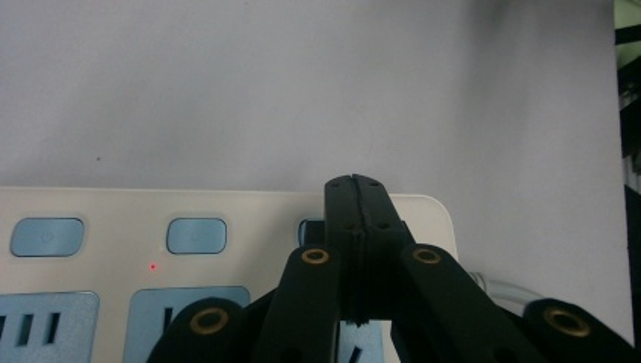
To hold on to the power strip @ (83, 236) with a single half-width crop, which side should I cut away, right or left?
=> Right.
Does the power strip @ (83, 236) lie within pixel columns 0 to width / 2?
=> Yes.
